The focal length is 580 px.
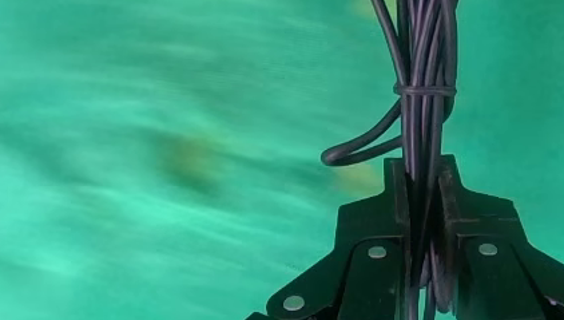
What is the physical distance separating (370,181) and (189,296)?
0.076 metres

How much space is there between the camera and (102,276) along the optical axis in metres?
0.204

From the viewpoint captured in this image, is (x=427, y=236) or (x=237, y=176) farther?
(x=237, y=176)

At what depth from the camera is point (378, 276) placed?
10.5 cm

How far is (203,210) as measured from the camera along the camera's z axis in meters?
0.203

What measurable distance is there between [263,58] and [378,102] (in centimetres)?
4.3

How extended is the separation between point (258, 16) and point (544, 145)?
4.82 inches

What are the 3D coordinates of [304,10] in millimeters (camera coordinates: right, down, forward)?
(8, -48, 190)

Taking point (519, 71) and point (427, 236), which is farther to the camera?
point (519, 71)

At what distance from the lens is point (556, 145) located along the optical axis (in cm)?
22.1

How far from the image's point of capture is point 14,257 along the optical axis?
0.197 metres

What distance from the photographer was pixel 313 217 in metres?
0.211

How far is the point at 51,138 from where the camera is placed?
0.189 meters

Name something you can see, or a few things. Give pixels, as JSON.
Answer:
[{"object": "cord", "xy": [423, 4]}]

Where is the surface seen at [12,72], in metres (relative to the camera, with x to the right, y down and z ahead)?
(-0.076, -0.025, 0.182)

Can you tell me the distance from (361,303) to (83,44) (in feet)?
0.409

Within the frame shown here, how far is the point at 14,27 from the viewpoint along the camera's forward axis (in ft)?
0.588
